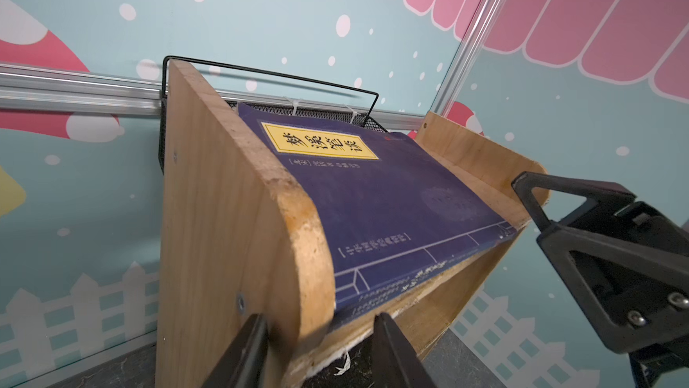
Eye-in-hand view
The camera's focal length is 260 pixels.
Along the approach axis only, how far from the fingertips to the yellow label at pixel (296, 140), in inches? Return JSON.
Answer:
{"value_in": 4.5}
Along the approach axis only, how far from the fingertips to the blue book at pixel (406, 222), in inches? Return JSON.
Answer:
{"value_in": 2.8}
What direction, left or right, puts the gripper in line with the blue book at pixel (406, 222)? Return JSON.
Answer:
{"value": "right"}
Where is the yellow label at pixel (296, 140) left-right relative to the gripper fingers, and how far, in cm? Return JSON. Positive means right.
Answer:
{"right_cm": -1.3}
